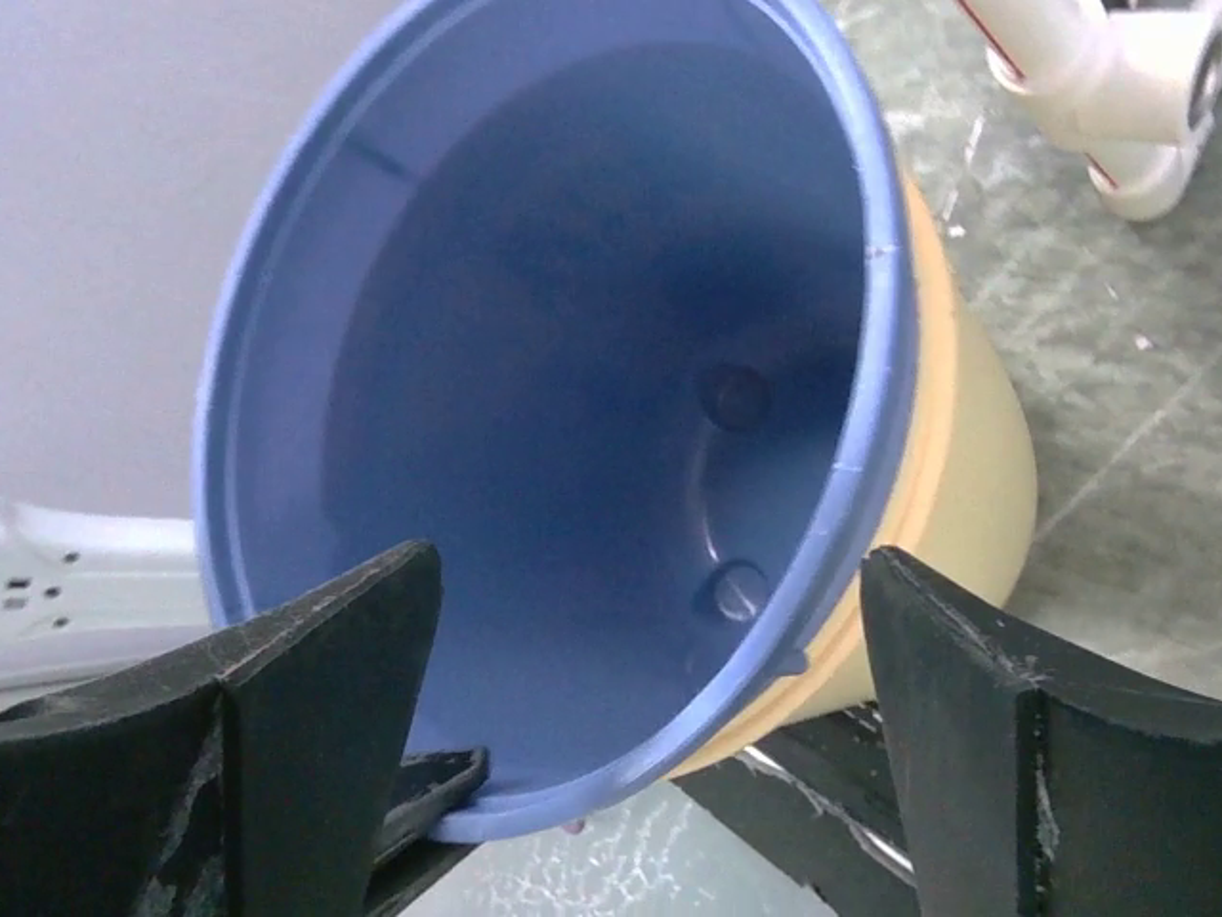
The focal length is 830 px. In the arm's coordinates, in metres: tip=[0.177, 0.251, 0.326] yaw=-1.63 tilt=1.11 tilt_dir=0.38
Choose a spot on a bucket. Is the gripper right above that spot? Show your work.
Bucket: at (602, 358)
Going straight down, the gripper lands at: (1105, 534)
Gap right in the image ≈ -0.171 m
Gap up in the image ≈ 0.081 m
Image right, in the arm's axes = (cos(yaw), sin(yaw)) = (cos(-1.63), sin(-1.63)) = (-0.059, -0.998)
Image up, in the arm's axes = (-sin(yaw), cos(yaw)) = (0.998, -0.059)
Move = gap right × image right + gap up × image up = -0.171 × (-0.059, -0.998) + 0.081 × (0.998, -0.059) = (0.091, 0.166) m
Goal = tip + move = (0.177, 0.251) + (0.091, 0.166) = (0.268, 0.417) m
Distance to move = √(0.091² + 0.166²) = 0.189 m
Lined up (within 0.02 m)? 0.189 ≥ 0.02, so no
